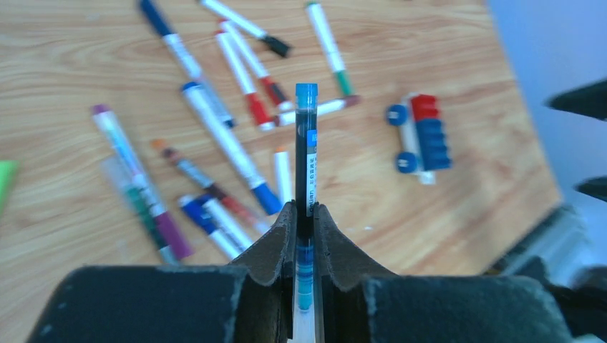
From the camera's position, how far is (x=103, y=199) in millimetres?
239

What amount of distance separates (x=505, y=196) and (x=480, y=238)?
4.21 inches

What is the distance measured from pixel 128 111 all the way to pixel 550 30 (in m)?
0.73

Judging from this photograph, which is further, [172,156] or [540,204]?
[540,204]

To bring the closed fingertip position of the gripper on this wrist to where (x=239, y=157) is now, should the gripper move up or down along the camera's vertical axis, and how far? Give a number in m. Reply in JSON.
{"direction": "up", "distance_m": 0.033}

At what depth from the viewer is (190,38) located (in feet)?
0.98

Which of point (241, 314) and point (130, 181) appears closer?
point (241, 314)

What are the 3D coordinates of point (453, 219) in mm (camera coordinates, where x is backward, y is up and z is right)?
(-437, -64, 205)

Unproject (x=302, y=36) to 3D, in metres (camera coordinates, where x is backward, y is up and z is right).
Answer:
(-0.367, 0.164, -0.008)

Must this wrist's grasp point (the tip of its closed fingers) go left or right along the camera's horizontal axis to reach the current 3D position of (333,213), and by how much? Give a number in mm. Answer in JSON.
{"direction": "right", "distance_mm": 28}

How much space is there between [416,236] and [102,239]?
0.34 meters

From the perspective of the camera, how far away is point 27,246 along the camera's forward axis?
213 millimetres

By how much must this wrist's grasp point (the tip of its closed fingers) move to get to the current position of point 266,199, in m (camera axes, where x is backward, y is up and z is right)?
(-0.142, -0.006, -0.039)

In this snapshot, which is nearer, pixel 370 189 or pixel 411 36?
pixel 370 189

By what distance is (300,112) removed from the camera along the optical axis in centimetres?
12.3

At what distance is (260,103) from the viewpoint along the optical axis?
1.018ft

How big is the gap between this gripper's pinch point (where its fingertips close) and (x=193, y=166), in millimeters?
165

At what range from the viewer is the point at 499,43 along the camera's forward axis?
1.995 feet

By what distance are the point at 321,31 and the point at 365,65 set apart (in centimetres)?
7.6

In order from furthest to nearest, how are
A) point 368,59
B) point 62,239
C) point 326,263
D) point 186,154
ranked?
point 368,59 > point 186,154 > point 62,239 > point 326,263

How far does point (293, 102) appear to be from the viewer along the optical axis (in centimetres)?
34.2

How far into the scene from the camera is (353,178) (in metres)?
0.36

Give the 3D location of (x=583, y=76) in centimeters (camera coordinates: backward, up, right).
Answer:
(-56.4, 18.2, 50.5)

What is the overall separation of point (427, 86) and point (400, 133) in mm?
110

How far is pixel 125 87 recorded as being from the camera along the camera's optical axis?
0.861 ft

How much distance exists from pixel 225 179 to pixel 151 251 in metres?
0.09

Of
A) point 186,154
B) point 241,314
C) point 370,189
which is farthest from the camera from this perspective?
point 370,189
